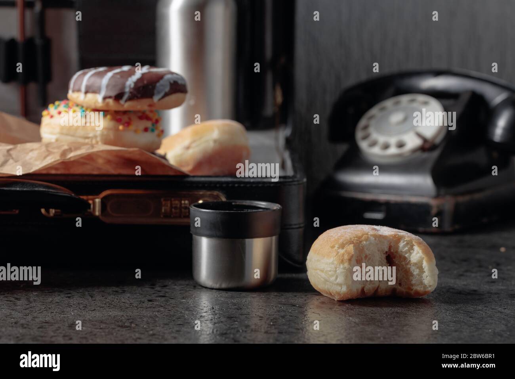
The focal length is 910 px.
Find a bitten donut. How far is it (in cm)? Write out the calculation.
Position in the image: (372, 253)
Endpoints: (307, 260), (435, 266)
Size in the image = sqrt((435 - 307)**2 + (266 - 260)**2) = 128 px
Actual size ~ 8.7 cm
Distance from the camera = focal length * actual size / size in the image = 910 * 8.7 / 128 = 61.9 cm
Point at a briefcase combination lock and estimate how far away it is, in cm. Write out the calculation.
Position in the image: (147, 205)
Endpoints: (91, 208), (225, 199)
Size in the image = sqrt((225 - 91)**2 + (208 - 199)**2) = 134 px
Actual size ~ 10.0 cm
Distance from the camera = focal length * actual size / size in the image = 910 * 10.0 / 134 = 67.9 cm
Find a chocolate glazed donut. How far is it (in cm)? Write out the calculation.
Position in the image: (128, 89)
Endpoints: (69, 87), (186, 89)
Size in the image = sqrt((186 - 69)**2 + (89 - 87)**2) = 117 px
Actual size ~ 9.2 cm
Distance from the camera = focal length * actual size / size in the image = 910 * 9.2 / 117 = 71.6 cm
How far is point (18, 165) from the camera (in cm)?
67.4
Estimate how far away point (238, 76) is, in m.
0.954
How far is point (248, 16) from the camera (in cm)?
95.6
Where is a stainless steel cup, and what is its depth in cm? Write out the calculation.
Position in the image: (235, 243)
Endpoints: (197, 281), (278, 204)
Size in the image = sqrt((278 - 197)**2 + (281 - 204)**2) = 112 px
Actual size ~ 7.8 cm
Distance from the camera = focal length * actual size / size in the image = 910 * 7.8 / 112 = 63.4 cm
